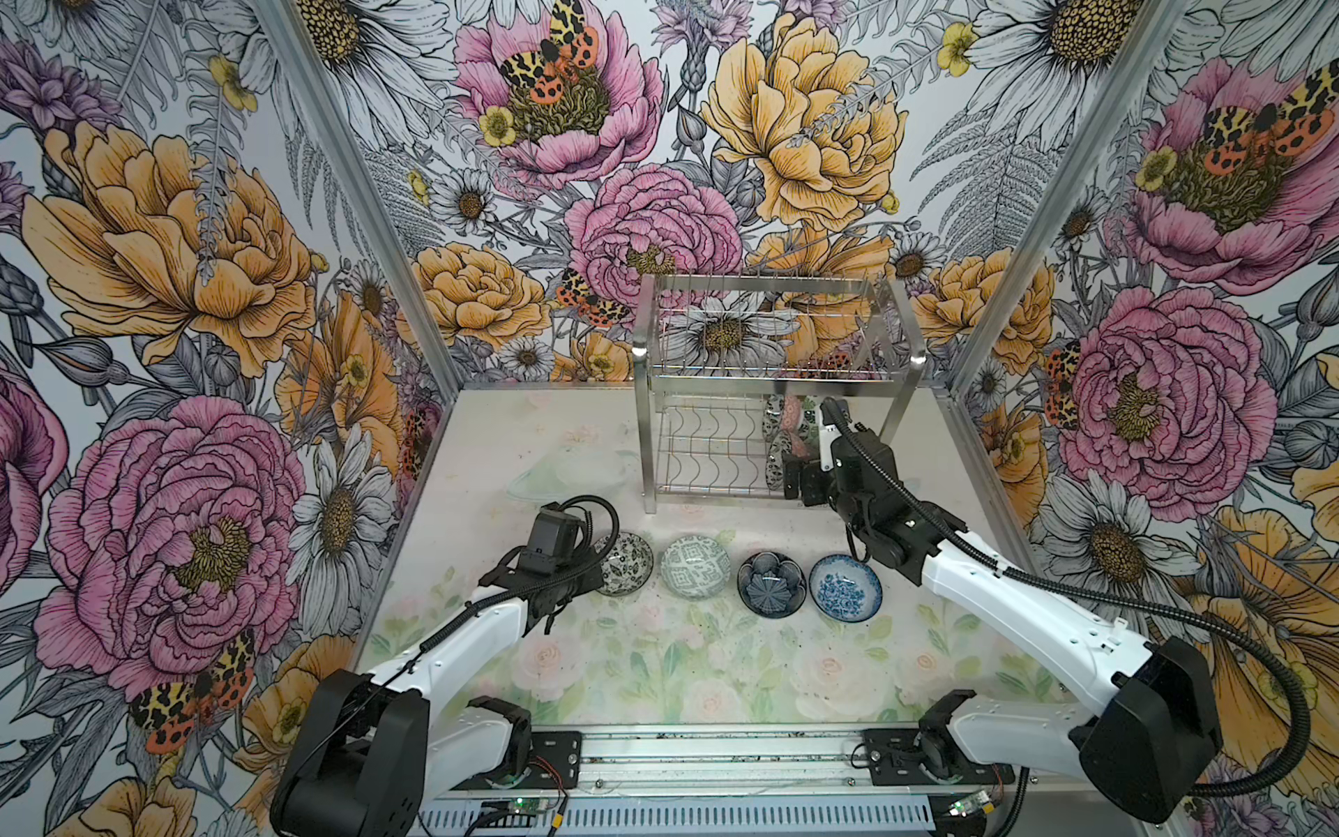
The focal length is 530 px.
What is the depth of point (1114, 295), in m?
0.83
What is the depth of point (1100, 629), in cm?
45.4
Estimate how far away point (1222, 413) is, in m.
0.67
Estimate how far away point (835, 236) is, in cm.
99.8
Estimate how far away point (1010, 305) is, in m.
1.08
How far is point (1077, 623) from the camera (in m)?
0.46
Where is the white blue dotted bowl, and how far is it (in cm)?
(844, 589), 91.0 cm
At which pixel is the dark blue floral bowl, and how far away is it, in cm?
(770, 584), 91.1 cm
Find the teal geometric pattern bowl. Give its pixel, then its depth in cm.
(694, 567), 93.2 cm
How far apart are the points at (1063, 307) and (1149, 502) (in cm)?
36.6
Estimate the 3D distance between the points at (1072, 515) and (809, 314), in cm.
61.8
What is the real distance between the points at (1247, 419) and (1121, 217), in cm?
36.1
